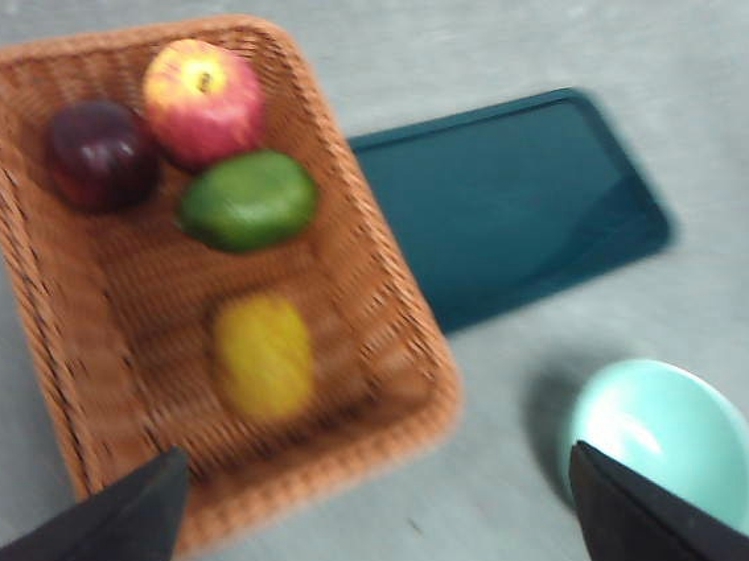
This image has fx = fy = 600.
Scanning the picture left to right like English text, which would you reach first, the dark purple fruit at (101, 155) or the orange-yellow fruit?
a. the dark purple fruit
b. the orange-yellow fruit
Answer:
a.
Compared with the green fruit at (250, 198), does the red apple have more room between it and the photo's bottom edge?
a. no
b. yes
Answer:
b.
Turning the picture 90 degrees anticlockwise into portrait, which half would hold the green fruit at (250, 198), the bottom or top?
a. bottom
b. top
Answer:
a.
Putting the dark purple fruit at (101, 155) and the orange-yellow fruit in a lunchbox without changing their sideways order in the image, on which side does the orange-yellow fruit end up: left or right?
a. right
b. left
Answer:
a.
